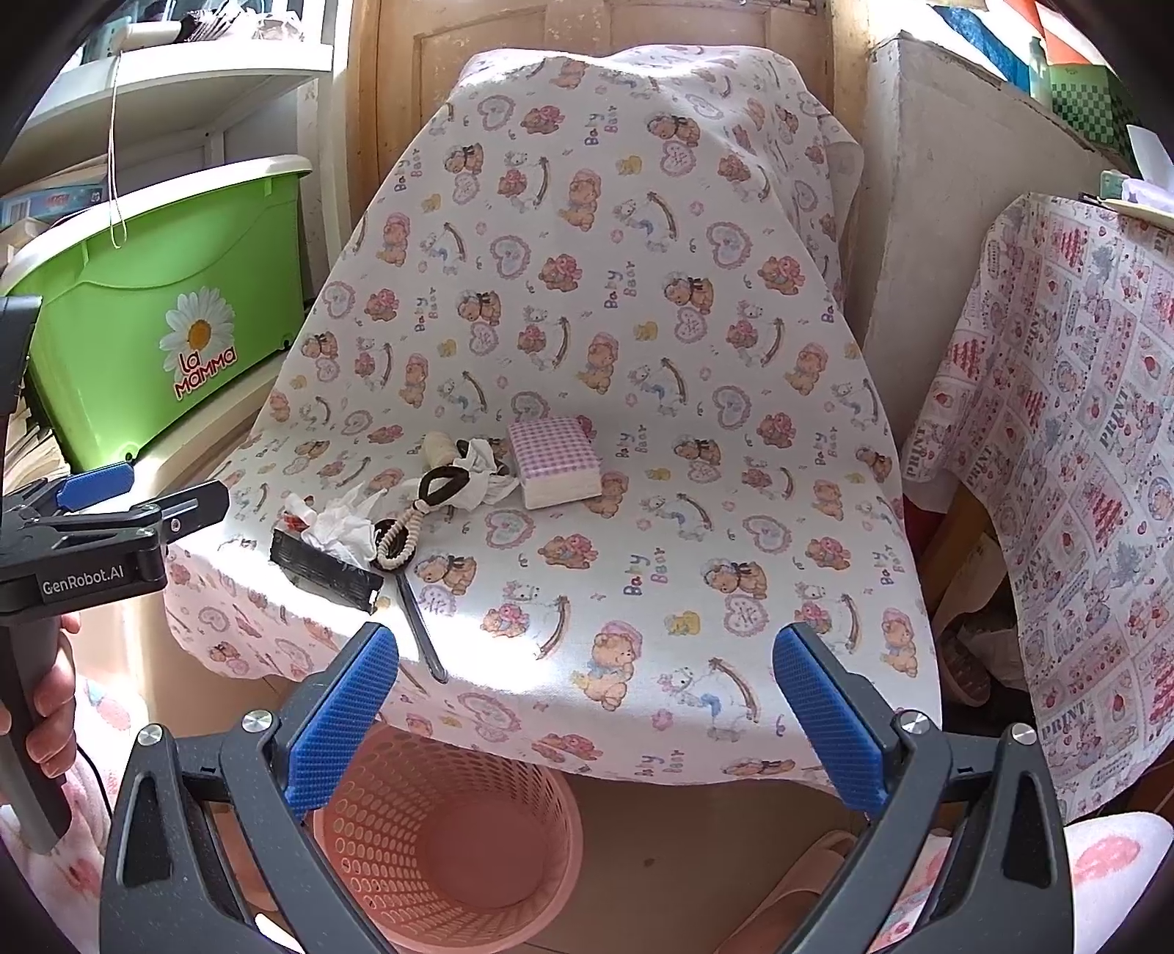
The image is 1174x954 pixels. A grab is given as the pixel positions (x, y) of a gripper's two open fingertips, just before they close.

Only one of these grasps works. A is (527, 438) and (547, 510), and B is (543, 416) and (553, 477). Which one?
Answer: A

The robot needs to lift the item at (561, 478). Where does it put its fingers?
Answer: [[498, 475], [602, 459]]

